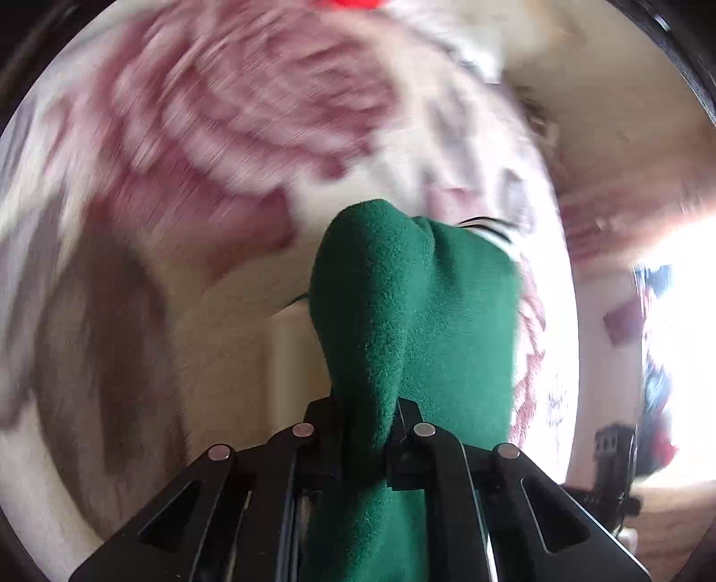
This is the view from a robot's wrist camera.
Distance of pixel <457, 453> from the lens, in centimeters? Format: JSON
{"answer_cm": 6.6}
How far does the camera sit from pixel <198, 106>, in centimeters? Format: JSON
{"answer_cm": 13.0}
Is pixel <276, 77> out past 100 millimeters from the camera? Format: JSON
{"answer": true}
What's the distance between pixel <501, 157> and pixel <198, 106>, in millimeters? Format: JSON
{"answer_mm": 468}
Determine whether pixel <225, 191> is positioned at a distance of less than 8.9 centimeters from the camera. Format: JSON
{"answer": false}
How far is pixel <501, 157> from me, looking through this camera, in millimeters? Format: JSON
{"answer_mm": 394}
